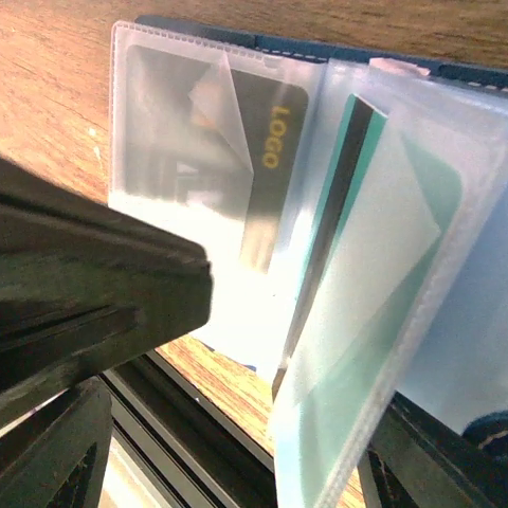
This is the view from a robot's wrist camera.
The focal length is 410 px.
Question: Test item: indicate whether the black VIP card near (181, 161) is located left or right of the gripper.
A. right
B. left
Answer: B.

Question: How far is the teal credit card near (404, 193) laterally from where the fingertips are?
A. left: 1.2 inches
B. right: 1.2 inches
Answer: B.

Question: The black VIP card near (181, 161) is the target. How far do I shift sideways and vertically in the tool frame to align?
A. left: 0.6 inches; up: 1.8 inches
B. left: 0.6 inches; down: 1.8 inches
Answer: A.

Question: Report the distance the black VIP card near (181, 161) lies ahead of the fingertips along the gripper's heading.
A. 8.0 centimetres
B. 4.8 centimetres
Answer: B.

